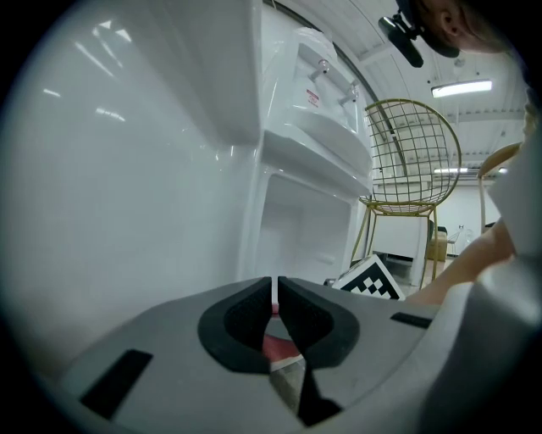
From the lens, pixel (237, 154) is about 11.7 centimeters away.
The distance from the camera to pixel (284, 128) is 14.0 centimeters.
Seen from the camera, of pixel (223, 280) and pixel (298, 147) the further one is pixel (298, 147).
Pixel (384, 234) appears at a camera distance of 84.0 centimeters.
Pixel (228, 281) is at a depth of 11.7 centimeters.
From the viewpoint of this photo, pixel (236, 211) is 12.0 centimeters away.
